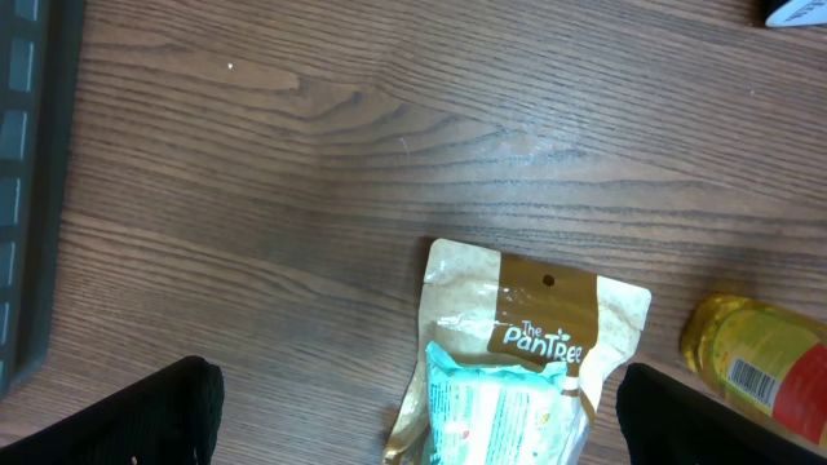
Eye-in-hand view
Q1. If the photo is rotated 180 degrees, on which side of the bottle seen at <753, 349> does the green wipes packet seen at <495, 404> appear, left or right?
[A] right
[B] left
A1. [A] right

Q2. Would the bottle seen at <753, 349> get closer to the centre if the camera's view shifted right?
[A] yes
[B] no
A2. [A] yes

